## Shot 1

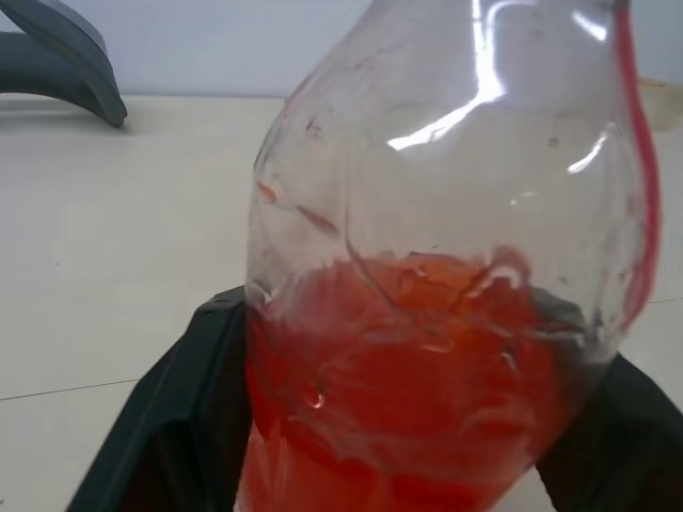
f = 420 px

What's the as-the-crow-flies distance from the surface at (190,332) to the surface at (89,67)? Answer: 33.0 centimeters
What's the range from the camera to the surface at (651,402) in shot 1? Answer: 6.7 centimeters
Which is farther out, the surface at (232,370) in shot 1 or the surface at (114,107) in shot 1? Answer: The surface at (114,107) in shot 1
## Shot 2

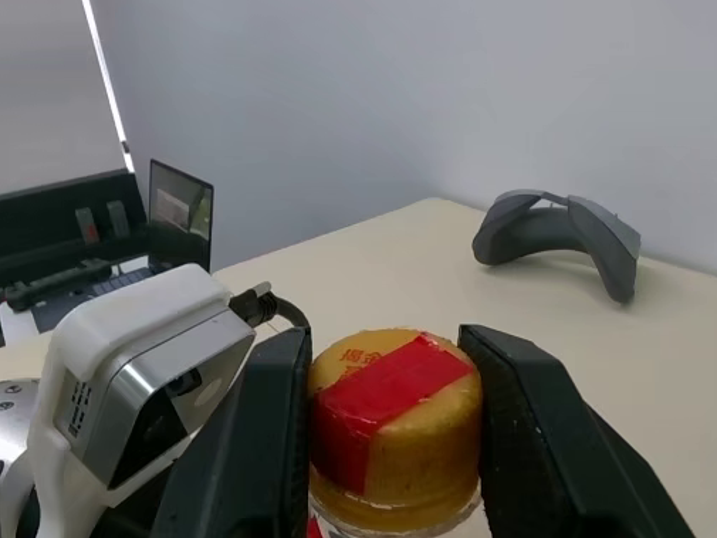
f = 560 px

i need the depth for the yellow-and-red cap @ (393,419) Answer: 7.7 centimeters
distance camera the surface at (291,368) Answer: 7.5 centimeters
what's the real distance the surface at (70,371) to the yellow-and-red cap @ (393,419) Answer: 7.5 centimeters
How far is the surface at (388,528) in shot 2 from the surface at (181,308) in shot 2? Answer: 7.1 centimeters
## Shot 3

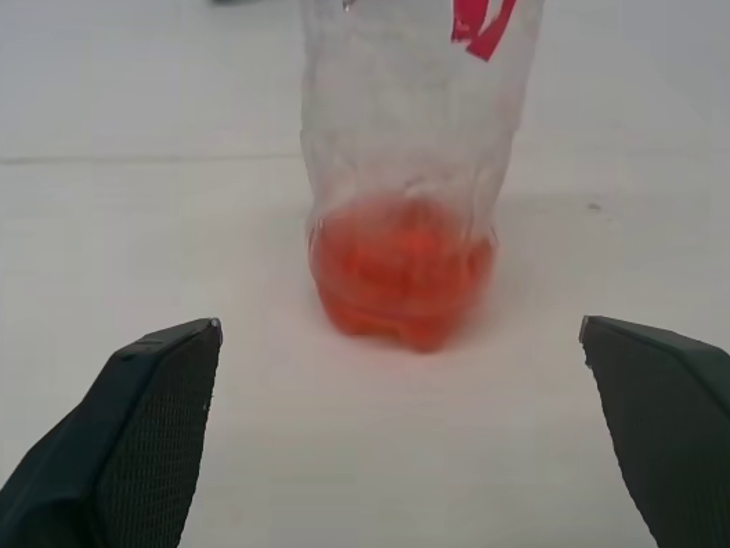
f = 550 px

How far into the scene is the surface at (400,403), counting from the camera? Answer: 16.0 centimeters
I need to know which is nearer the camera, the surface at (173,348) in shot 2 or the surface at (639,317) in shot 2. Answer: The surface at (173,348) in shot 2
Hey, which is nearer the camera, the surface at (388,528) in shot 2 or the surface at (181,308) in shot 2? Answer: The surface at (388,528) in shot 2
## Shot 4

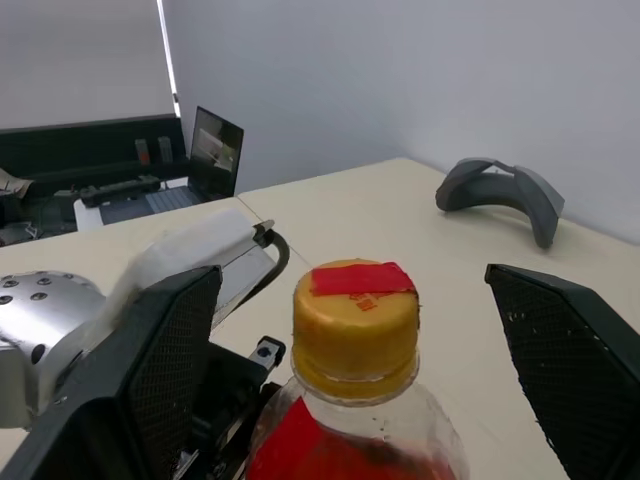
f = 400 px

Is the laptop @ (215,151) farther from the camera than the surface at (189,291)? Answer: Yes
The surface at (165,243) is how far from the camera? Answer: 10.3 centimeters
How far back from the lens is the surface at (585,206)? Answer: 57.2 centimeters
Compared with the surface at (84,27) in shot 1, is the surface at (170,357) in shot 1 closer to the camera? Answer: Yes
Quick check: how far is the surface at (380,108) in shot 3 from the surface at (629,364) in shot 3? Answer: 8.2 centimeters
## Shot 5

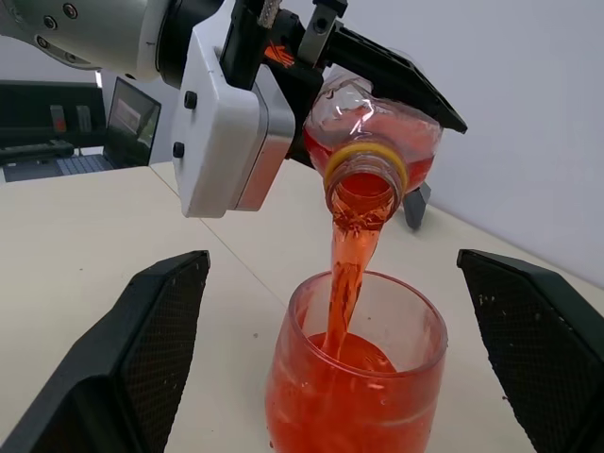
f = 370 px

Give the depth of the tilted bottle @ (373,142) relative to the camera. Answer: 15.0 centimeters
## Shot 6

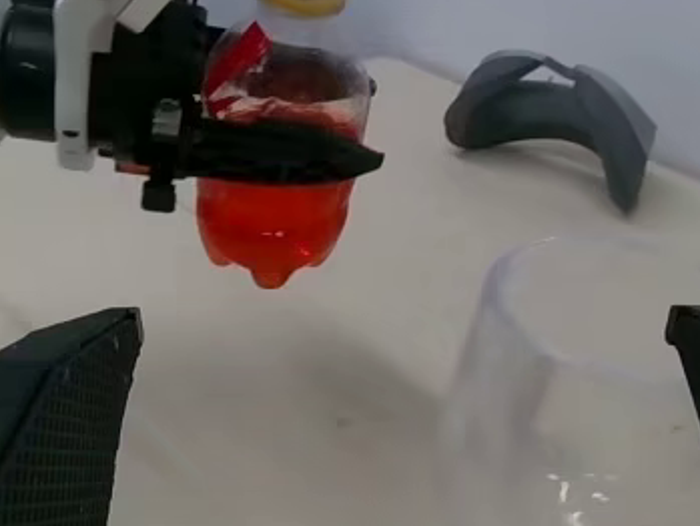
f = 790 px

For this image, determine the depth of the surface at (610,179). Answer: 59.8 centimeters
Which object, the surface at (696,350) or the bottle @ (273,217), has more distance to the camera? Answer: The bottle @ (273,217)
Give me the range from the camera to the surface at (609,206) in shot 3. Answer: 23.1 centimeters
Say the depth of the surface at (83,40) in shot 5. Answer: 16.2 centimeters
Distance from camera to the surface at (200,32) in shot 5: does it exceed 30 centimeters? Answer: No
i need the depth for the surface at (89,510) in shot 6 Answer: 8.1 centimeters
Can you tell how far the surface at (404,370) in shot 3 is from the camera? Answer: 17.1 centimeters
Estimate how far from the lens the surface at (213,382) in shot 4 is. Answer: 14.6 centimeters
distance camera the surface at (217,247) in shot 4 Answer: 11.5 centimeters
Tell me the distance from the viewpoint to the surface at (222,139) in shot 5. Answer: 10.4 centimeters
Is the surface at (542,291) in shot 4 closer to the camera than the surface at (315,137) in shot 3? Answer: Yes
